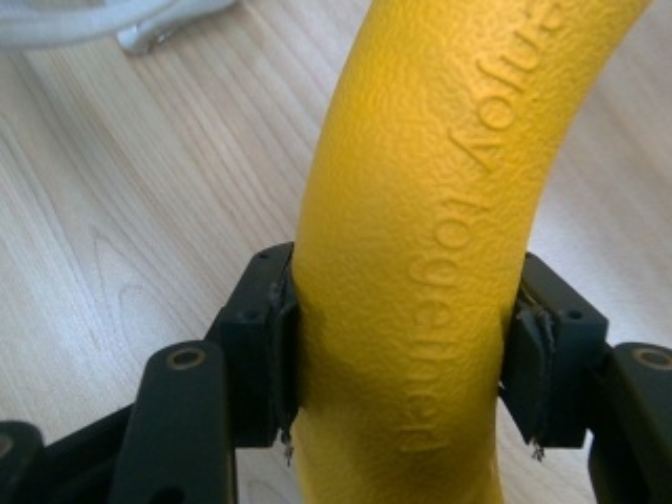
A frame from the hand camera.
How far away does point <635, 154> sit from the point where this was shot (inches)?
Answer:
7.1 inches
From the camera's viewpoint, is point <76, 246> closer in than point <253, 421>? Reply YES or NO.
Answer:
NO
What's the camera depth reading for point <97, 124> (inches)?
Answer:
8.5 inches
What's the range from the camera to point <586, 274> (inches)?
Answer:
7.0 inches
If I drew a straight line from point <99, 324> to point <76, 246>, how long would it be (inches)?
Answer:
1.5 inches
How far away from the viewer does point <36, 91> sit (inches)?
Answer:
8.8 inches
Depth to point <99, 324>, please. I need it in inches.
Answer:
8.0 inches
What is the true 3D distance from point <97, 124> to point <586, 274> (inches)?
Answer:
8.9 inches
